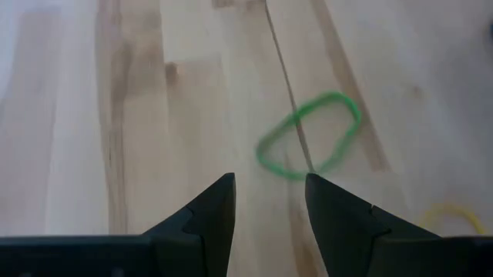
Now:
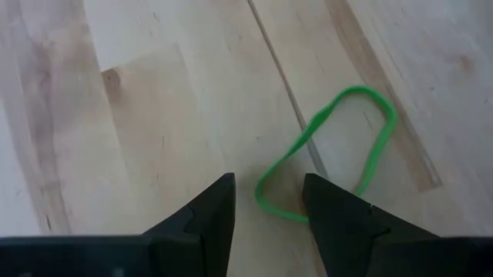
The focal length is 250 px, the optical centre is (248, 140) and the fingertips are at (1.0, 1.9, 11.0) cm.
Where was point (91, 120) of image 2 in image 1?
[152, 95]
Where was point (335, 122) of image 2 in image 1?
[319, 118]
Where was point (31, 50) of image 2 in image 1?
[122, 44]
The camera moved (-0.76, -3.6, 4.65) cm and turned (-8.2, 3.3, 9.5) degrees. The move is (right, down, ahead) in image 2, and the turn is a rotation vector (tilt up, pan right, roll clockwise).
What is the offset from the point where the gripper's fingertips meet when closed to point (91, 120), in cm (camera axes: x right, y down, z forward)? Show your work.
Same point in image 1: (152, 95)
Lens distortion: small
Without the rotation = (152, 95) rotated by (8.2, -3.3, -9.5) degrees = (122, 74)
Disparity in y = 74 − 120 = -46 px
Pixels from centre = 74 − 140 = -66 px
Depth = (focal length × move down − pixels from centre × move ahead) / disparity = (250 × (-3.6) − (-66) × 4.65) / (-46) = (-900 − (-306.9)) / (-46) = -593.1 / (-46) = 12.9 cm
Right of the camera = (x − centre x) × depth / focal length = (91 − 248) × 12.9 / 250 = -8.1 cm
Down from the camera = (y − centre y) × depth / focal length = (120 − 140) × 12.9 / 250 = -1.0 cm
From the fingertips = (right, down, depth) − fingertips = (-8.1, -1.0, 12.9) − (1.0, 1.9, 11.0) = (-9.1, -2.9, 1.9) cm
Would closing now pinch that exact spot? no
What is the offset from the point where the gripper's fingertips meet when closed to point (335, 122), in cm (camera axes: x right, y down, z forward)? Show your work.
Same point in image 1: (319, 118)
Lens distortion: small
Without the rotation = (319, 118) rotated by (8.2, -3.3, -9.5) degrees = (298, 71)
Disparity in y = 71 − 122 = -51 px
Pixels from centre = 71 − 140 = -69 px
Depth = (focal length × move down − pixels from centre × move ahead) / disparity = (250 × (-3.6) − (-69) × 4.65) / (-51) = (-900 − (-320.85)) / (-51) = -579.15 / (-51) = 11.4 cm
Right of the camera = (x − centre x) × depth / focal length = (335 − 248) × 11.4 / 250 = 4.0 cm
Down from the camera = (y − centre y) × depth / focal length = (122 − 140) × 11.4 / 250 = -0.8 cm
From the fingertips = (right, down, depth) − fingertips = (4.0, -0.8, 11.4) − (1.0, 1.9, 11.0) = (3.0, -2.7, 0.4) cm
Would closing now pinch that exact spot? no
